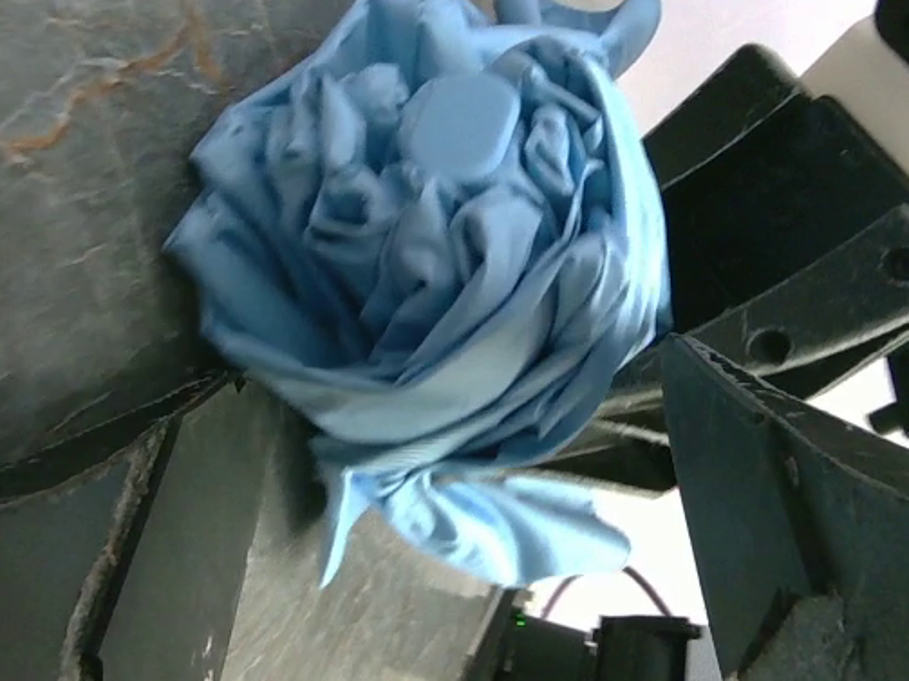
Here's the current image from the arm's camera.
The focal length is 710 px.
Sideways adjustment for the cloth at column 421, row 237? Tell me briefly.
Should be 7 mm left.
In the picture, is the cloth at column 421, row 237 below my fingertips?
No.
